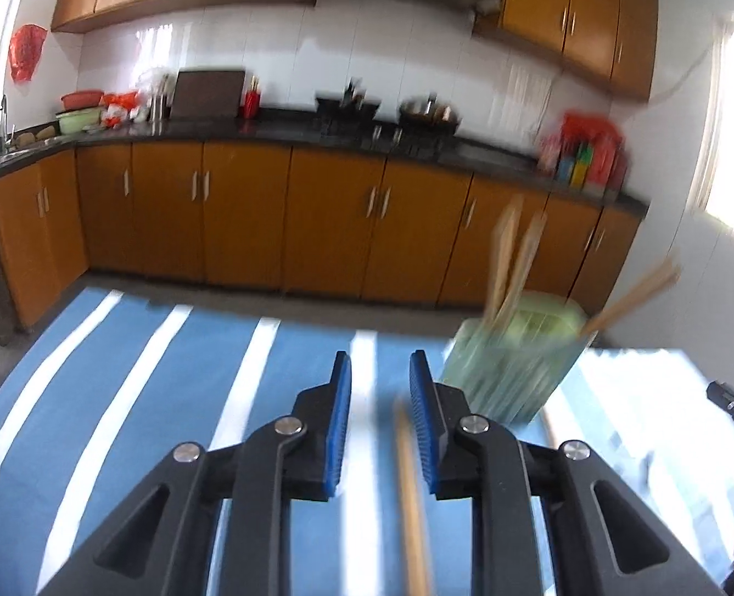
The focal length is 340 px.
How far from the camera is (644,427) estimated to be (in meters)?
0.367

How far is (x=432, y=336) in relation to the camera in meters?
1.582

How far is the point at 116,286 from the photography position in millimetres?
1428

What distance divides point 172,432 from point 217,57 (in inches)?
78.62

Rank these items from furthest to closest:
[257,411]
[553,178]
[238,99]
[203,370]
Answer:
[553,178] > [238,99] > [203,370] > [257,411]

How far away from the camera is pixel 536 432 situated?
0.363m

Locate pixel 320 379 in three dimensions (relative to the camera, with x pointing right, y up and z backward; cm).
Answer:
(-5.6, -9.8, -39.6)

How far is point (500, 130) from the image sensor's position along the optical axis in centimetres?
176.3

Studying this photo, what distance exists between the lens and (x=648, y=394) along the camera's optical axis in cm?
43.5

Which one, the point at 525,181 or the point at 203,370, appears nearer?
the point at 203,370

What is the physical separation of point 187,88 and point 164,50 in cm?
37.7

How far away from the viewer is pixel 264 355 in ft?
1.346

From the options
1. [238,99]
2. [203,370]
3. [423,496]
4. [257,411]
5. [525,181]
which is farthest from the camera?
[238,99]

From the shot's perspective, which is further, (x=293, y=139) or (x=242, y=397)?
(x=293, y=139)

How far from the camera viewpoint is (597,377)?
46.6cm

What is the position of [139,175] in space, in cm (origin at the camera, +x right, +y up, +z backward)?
(-104.7, 54.0, -121.0)

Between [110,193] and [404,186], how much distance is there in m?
1.423

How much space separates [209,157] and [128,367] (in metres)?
1.168

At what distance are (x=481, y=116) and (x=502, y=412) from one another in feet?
6.247

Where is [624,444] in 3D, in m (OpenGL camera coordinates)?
(0.360, -0.216, -0.341)

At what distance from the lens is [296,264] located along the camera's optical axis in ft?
5.007

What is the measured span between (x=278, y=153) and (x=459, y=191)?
789mm

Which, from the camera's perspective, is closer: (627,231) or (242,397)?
(242,397)
